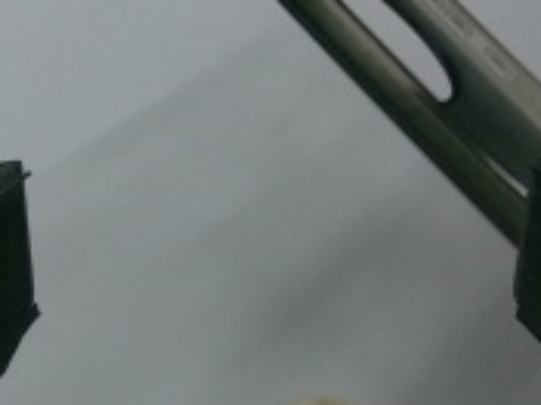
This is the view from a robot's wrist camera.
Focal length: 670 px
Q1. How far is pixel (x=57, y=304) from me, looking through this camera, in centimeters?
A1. 26 cm.

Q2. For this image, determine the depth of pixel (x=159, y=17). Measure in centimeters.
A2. 36 cm.

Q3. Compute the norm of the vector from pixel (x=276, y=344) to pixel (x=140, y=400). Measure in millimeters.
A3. 53 mm.

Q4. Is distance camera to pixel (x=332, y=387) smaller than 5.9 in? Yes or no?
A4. No.

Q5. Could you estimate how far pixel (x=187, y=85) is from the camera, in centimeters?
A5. 33 cm.

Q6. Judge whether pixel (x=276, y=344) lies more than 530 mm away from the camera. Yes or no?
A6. No.

